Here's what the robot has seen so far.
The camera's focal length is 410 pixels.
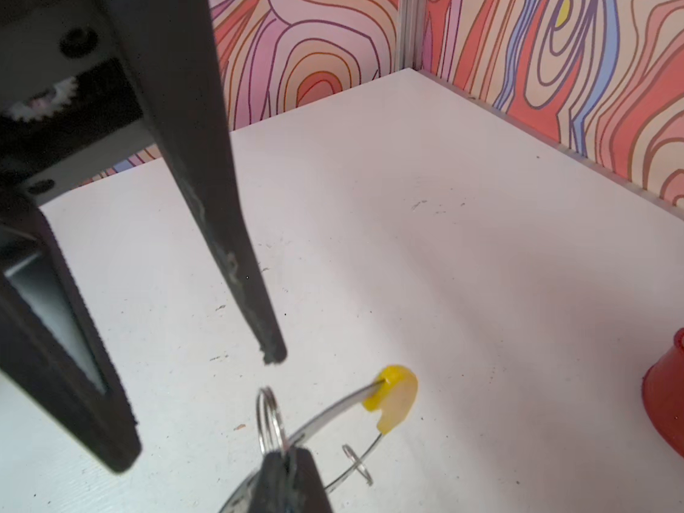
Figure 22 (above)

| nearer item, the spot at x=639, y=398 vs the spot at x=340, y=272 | the spot at x=639, y=398 |
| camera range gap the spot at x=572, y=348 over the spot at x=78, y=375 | 0.303 m |
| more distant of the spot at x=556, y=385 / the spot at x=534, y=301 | the spot at x=534, y=301 |
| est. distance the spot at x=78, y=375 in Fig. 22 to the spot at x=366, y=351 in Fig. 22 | 0.316 m |
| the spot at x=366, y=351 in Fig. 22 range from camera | 0.380 m |
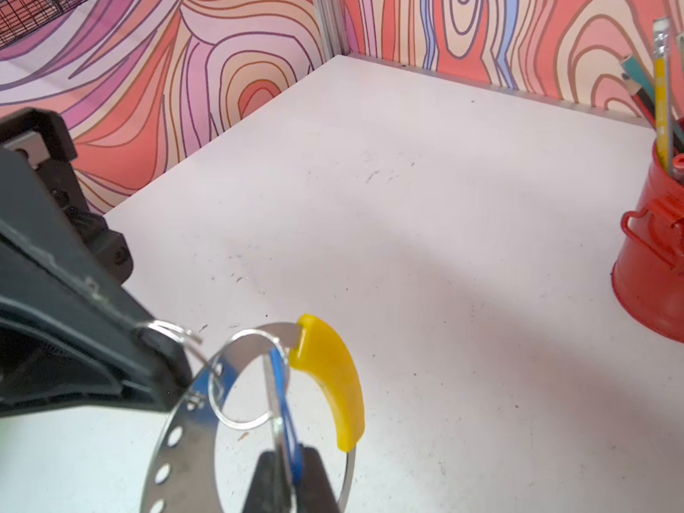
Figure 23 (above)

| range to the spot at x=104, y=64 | 0.559 m |
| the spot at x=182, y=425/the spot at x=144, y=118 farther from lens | the spot at x=144, y=118 |
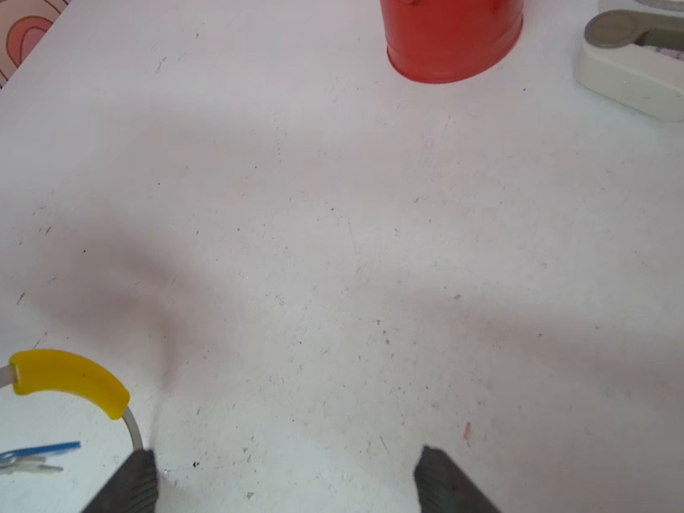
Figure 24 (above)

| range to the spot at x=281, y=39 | 0.371 m |
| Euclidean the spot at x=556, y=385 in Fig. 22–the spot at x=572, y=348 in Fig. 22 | 0.040 m |
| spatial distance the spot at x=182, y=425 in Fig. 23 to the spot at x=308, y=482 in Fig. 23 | 0.032 m |
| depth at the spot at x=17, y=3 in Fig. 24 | 0.541 m |
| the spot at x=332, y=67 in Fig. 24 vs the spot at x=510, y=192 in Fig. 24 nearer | the spot at x=510, y=192 in Fig. 24 |
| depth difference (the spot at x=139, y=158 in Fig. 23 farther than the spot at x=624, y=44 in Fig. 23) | 0.176 m |
